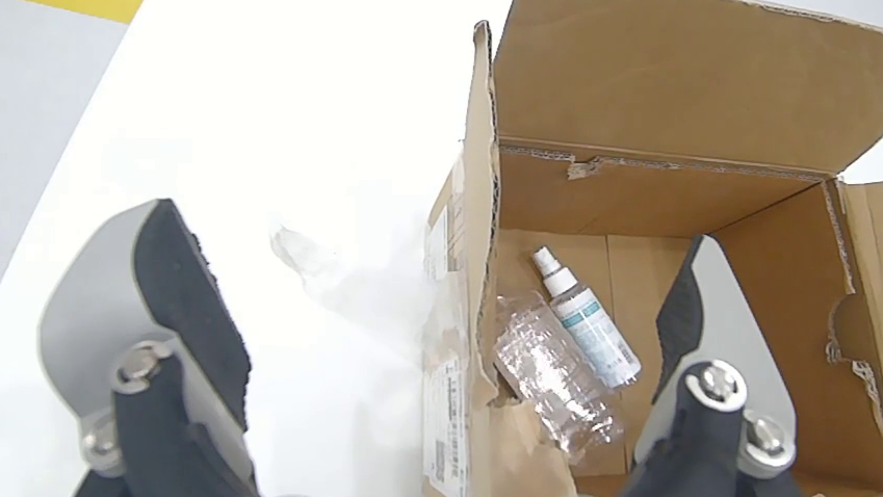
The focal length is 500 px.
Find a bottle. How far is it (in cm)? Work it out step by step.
Pixel: (576, 304)
Endpoints: (537, 250), (629, 382)
Span in pixels = sqrt((629 - 537)^2 + (382 - 250)^2) = 161 px
Real span ≈ 13.8 cm
Distance from the camera = focal length * real span / span in pixels = 500 * 13.8 / 161 = 42.9 cm
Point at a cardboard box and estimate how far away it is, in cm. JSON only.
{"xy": [637, 118], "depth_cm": 33.7}
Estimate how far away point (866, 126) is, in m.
0.345
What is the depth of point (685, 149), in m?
0.360
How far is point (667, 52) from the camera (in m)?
0.294
